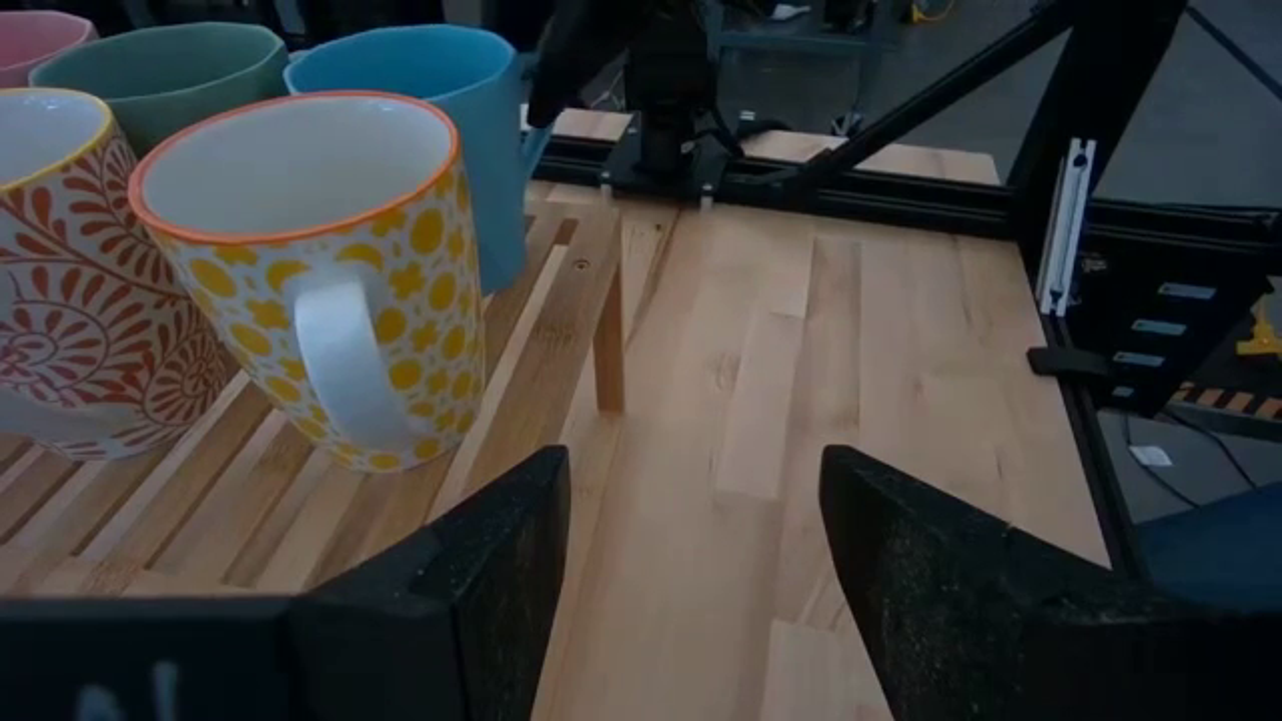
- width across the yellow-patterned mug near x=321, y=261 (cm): 7.9
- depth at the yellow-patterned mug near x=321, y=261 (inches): 6.0
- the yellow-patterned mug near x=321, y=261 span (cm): 12.0
